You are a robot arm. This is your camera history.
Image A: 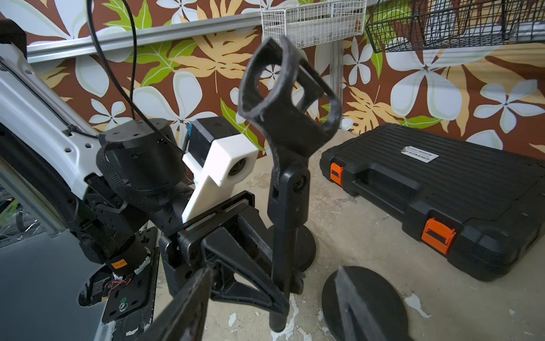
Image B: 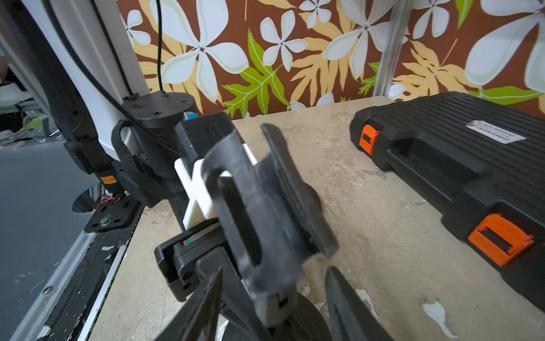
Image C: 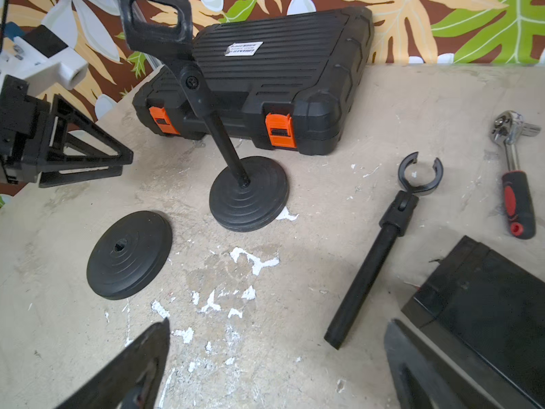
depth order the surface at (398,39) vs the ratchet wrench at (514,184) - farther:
surface at (398,39)
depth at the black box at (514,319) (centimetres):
14.7
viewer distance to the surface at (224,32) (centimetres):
46.4
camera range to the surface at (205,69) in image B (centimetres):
57.4
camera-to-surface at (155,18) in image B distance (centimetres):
48.4
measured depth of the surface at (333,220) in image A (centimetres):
42.7
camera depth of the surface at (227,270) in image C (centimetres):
26.8
